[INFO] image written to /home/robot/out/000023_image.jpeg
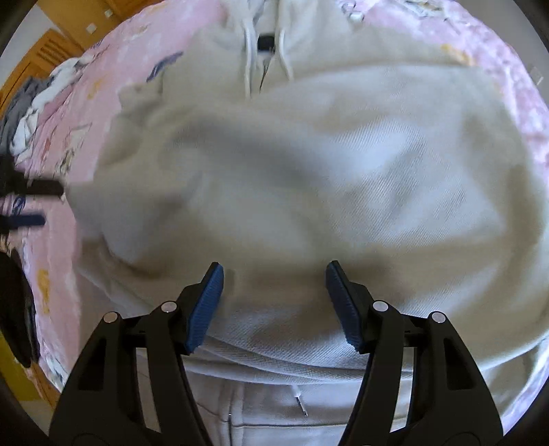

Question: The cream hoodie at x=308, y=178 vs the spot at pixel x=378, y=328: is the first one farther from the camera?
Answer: Yes.

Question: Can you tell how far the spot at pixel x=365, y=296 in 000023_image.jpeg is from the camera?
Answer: 84 millimetres.

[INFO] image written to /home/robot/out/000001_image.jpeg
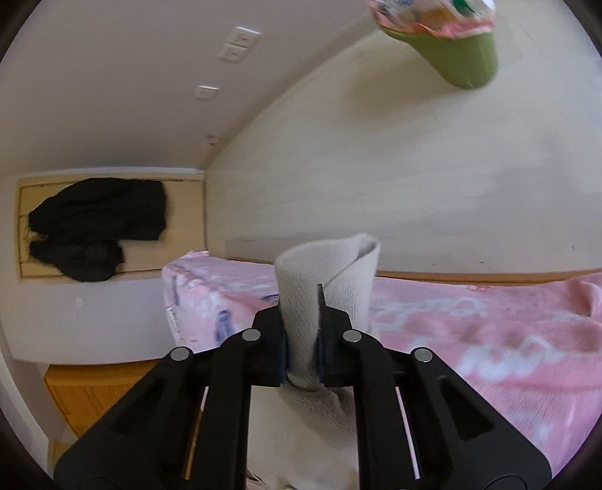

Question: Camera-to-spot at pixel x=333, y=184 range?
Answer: 779 millimetres.

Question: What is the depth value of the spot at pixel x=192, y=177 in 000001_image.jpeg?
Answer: 1977 millimetres.

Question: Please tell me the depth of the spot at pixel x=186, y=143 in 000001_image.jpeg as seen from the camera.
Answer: 1413 millimetres.

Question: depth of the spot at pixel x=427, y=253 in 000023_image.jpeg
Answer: 110 millimetres.

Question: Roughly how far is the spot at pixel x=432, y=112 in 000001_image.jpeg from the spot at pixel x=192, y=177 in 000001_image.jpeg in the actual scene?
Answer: 2038 millimetres.

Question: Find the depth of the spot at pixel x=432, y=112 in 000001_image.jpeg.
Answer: 470 millimetres.

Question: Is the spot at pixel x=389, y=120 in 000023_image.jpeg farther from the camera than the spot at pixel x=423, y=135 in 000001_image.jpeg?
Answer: No.

